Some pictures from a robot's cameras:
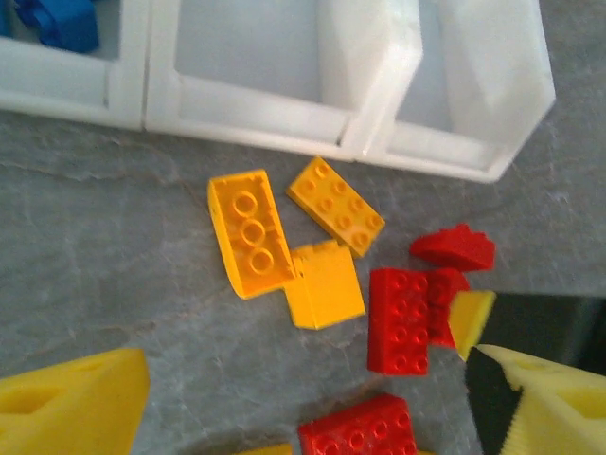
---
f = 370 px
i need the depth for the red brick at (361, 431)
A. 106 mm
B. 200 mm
B.
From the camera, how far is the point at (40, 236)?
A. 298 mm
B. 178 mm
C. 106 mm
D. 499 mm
B.
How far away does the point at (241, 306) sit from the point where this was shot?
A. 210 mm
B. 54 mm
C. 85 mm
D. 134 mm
A.
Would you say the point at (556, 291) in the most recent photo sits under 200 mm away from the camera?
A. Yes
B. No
B.
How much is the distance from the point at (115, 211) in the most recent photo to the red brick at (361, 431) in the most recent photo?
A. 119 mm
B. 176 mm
B.
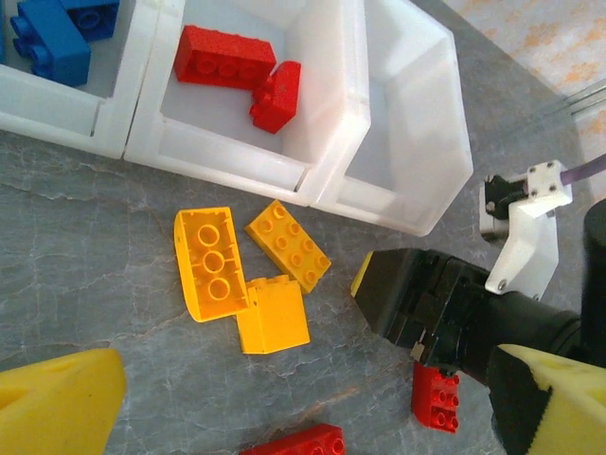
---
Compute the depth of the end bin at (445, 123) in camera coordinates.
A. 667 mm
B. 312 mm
B.
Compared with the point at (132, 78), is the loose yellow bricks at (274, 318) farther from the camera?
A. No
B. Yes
B.
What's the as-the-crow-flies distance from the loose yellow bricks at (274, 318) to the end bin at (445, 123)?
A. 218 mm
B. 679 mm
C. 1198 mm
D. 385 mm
A.
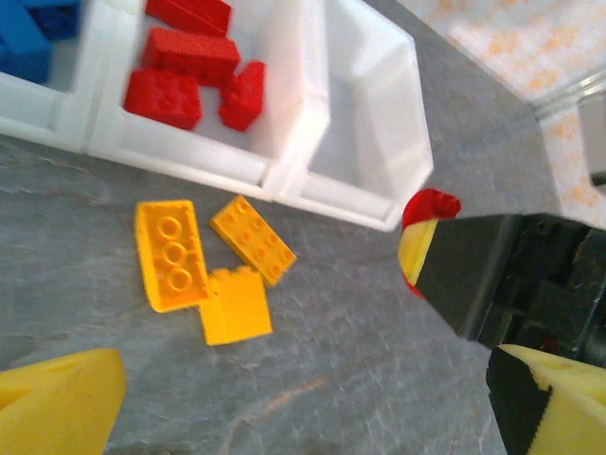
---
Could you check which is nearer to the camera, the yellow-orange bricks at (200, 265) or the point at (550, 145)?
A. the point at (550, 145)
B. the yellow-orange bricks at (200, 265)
B.
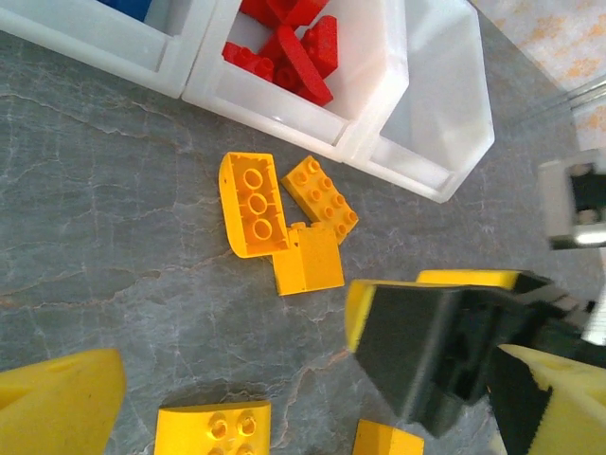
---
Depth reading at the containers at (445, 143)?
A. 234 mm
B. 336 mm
B.
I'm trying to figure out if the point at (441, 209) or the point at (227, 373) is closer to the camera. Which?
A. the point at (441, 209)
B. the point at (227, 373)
B.
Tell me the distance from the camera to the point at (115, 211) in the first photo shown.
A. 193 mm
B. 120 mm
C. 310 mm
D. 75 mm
A.
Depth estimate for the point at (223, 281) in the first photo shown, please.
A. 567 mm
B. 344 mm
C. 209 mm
C.
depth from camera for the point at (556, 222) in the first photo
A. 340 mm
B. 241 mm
A.
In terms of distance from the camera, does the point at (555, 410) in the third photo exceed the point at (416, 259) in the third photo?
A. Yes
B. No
B.
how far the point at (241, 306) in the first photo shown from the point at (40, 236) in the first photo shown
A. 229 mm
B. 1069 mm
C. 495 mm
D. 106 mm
D.
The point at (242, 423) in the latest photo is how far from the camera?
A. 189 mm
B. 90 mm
A.
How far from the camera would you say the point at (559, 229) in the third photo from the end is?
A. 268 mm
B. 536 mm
B.
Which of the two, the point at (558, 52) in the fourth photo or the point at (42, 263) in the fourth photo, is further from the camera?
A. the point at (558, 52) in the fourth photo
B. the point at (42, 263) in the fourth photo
A.
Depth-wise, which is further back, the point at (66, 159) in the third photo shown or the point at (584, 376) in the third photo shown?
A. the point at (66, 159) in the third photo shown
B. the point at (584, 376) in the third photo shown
A.
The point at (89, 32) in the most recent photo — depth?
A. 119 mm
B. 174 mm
B.
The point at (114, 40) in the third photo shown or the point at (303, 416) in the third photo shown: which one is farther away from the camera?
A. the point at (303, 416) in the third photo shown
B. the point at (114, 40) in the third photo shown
A.
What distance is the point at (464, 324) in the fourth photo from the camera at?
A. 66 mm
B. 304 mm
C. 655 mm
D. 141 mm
D.
